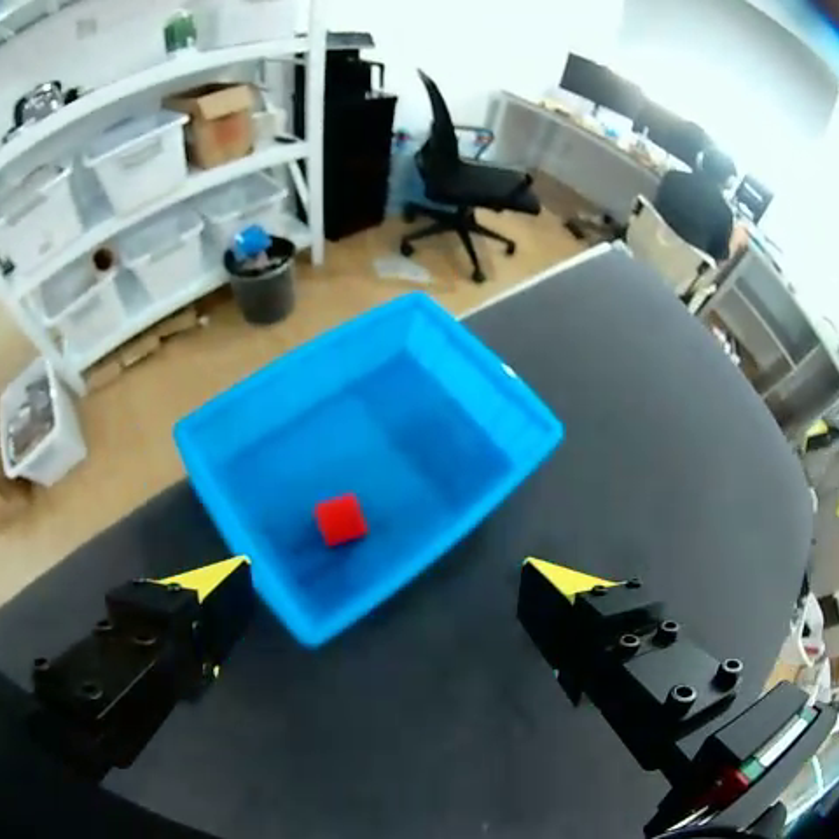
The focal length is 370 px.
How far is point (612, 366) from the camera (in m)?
0.39
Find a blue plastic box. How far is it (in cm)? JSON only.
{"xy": [497, 399], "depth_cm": 28.5}
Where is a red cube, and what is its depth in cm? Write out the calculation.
Location: (339, 518)
Edges: (333, 499), (347, 542)
Apparent span = √((347 - 333)² + (542 - 499)²) = 45 px
Real span ≈ 3.1 cm
Depth = focal length × real span / apparent span = 370 × 3.1 / 45 = 25.5 cm
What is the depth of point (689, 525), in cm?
30.0
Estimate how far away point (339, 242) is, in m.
1.54
